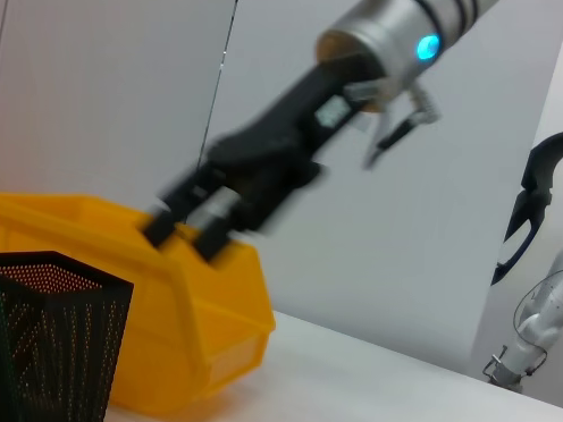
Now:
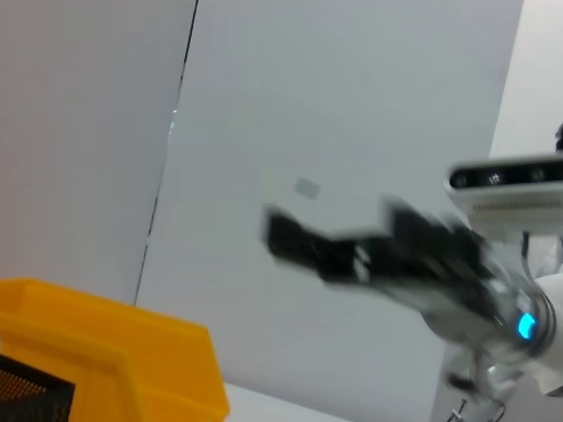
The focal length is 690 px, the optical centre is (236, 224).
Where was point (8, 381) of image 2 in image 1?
[71, 280]
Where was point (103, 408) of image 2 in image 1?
[158, 312]
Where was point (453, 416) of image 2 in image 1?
[493, 361]
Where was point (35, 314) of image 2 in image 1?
[92, 228]
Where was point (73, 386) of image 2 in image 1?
[131, 285]
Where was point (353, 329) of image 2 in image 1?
[399, 261]
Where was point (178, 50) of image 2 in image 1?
out of view
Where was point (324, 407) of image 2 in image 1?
[365, 336]
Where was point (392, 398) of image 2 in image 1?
[434, 330]
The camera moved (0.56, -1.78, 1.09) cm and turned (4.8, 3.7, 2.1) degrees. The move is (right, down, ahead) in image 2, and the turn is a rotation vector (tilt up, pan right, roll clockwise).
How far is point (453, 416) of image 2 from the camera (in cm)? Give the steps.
Match in image 1: (493, 361)
Lens distortion: small
With the camera's turn undone = (493, 361) rotated by (-4.8, -3.7, -2.1) degrees = (454, 410)
Parallax in y = 410 - 416 = -6 px, too small to triangulate
Depth ≈ 197.5 cm
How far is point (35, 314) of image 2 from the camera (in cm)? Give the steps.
Match in image 1: (92, 228)
Lens distortion: small
With the camera's turn undone = (92, 228) rotated by (-4.8, -3.7, -2.1) degrees = (45, 293)
Parallax in y = 293 - 314 = -21 px
Pixels from centre = 293 - 224 = 69 px
Depth = (focal length * move down - pixels from centre * move ahead) / parallax = (690 * (-1.78) - 69 * 1.09) / (-21) = (-1228.2 - 75.21) / (-21) = -1303.41 / (-21) = 62.1 cm
